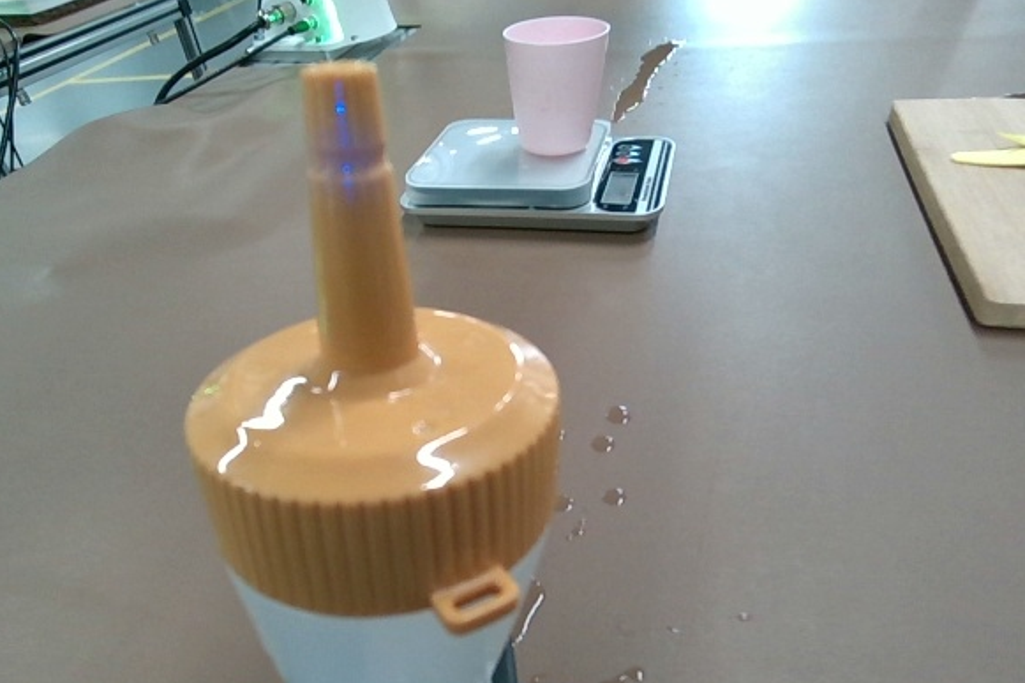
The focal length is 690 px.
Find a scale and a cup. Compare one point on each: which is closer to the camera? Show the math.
Scale: pixel (473, 179), depth ~ 51.8 cm
Cup: pixel (556, 53), depth ~ 46.8 cm
Comparison: 46.8 < 51.8
Closer to the camera: cup
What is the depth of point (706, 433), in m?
0.343
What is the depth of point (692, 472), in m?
0.325
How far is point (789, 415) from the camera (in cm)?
34.5
